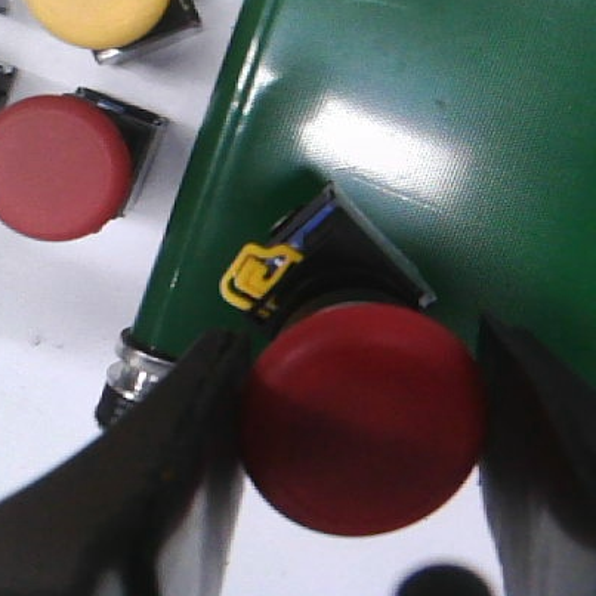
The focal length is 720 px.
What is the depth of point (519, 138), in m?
0.206
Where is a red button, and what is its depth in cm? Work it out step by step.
Position in the image: (364, 417)
Edges: (243, 419), (484, 419)
Apparent size = 484 - 243 = 241 px
True size ~ 3.8 cm
Depth = focal length * true size / apparent size = 720 * 3.8 / 241 = 11.4 cm
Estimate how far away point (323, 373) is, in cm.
10.9
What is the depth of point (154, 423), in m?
0.087
